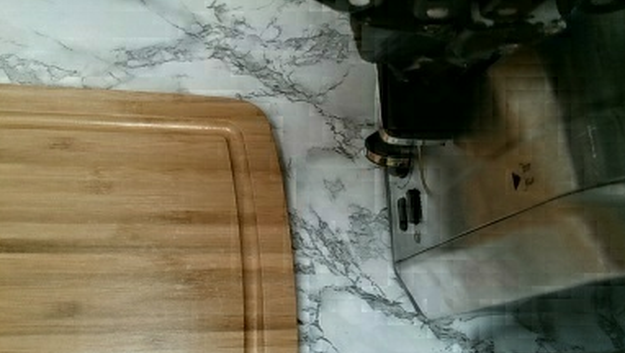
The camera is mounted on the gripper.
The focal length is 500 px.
Does the spot at [51, 285] appear closer to the camera than the spot at [76, 80] in this picture? Answer yes or no.
Answer: yes
What depth would a depth sensor at the camera report for the spot at [481, 154]? [inches]
Answer: about 6.8 inches
Measure the straight-line distance from the spot at [76, 80] to the spot at [205, 216]. [inches]
Answer: about 4.5 inches
